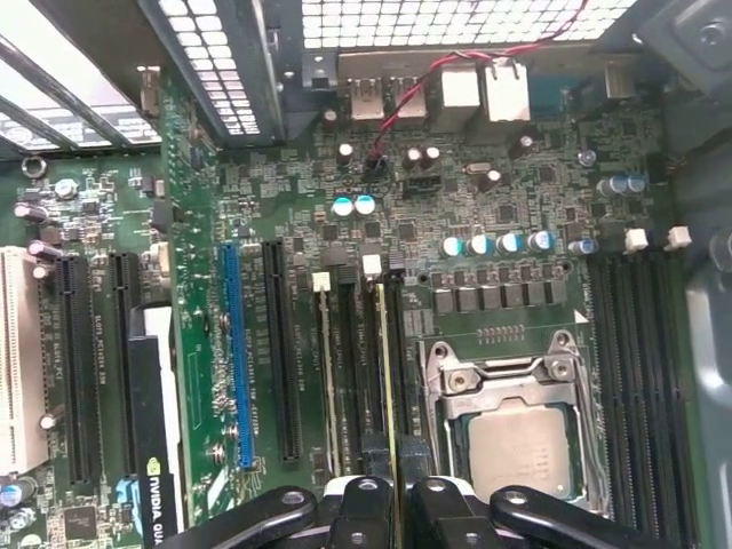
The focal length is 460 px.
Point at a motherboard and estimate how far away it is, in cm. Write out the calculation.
Location: (440, 305)
Endpoints: (30, 314), (683, 312)
Size in pixels = sqrt((683 - 30)**2 + (314 - 312)**2) = 653 px
Real size ~ 28.5 cm
Distance = focal length * real size / size in pixels = 460 * 28.5 / 653 = 20.1 cm
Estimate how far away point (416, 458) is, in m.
0.13
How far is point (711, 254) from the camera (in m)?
0.20
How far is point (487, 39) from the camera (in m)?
0.17
